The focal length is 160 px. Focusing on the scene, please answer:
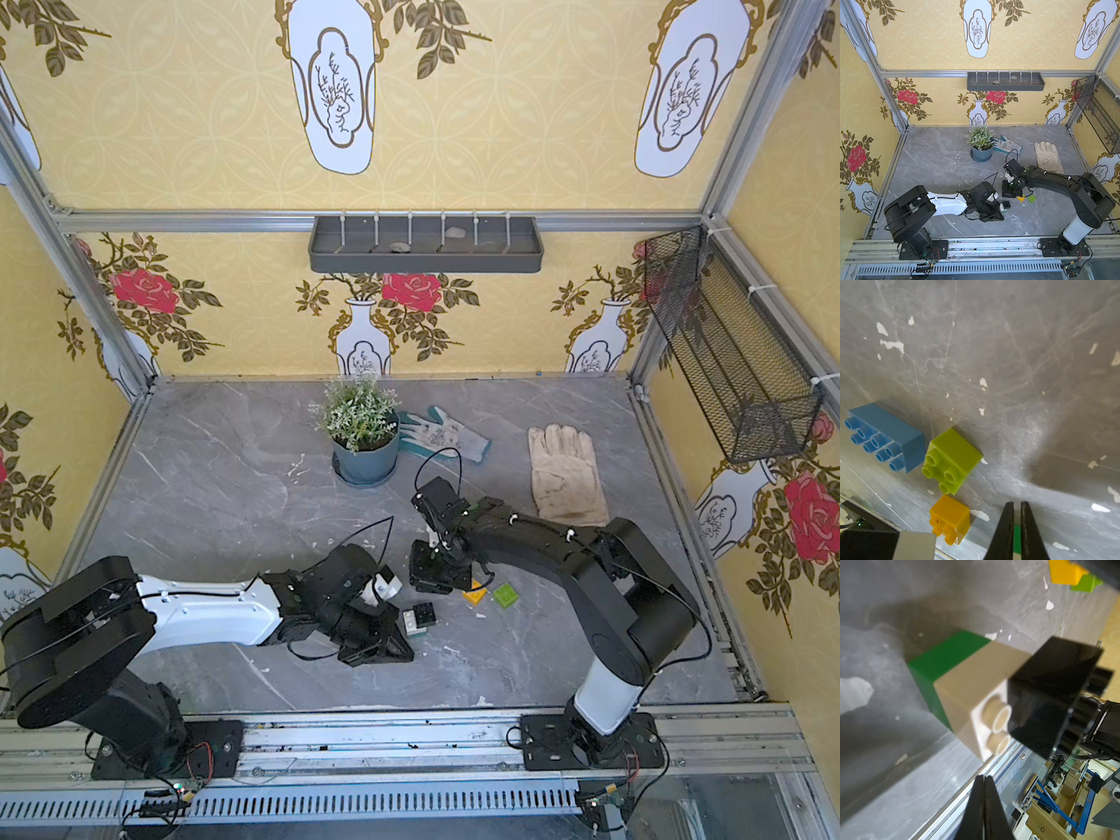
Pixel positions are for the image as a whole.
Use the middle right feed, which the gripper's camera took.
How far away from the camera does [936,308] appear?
9.5cm

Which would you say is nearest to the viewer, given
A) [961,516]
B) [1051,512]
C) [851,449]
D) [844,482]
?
[1051,512]

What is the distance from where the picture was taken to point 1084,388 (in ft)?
0.214

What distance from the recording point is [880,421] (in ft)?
0.511

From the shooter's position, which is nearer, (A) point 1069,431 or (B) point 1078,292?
(B) point 1078,292

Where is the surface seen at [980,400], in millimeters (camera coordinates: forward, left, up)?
(102, -1, 12)

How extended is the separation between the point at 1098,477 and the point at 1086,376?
0.055 meters

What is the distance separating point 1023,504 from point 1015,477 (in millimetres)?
24

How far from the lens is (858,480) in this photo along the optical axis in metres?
0.332

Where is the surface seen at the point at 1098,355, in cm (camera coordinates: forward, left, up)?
(5.7, -5.0, 2.6)

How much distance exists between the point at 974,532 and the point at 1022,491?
0.101 metres

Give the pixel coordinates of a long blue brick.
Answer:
(889, 435)

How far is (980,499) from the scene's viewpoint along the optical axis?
0.150 m

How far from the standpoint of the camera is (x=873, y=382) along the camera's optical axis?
165 mm

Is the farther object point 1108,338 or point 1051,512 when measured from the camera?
point 1051,512

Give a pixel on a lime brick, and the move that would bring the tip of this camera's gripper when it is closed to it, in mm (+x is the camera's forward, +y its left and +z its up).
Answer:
(952, 459), offset (17, 39, 26)

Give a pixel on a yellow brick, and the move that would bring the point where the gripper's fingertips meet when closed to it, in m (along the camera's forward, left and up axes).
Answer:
(950, 519), offset (0.063, 0.047, -0.036)

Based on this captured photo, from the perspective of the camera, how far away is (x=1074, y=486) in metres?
0.088

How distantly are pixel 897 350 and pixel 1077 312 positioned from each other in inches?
4.73

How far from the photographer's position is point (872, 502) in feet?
1.162
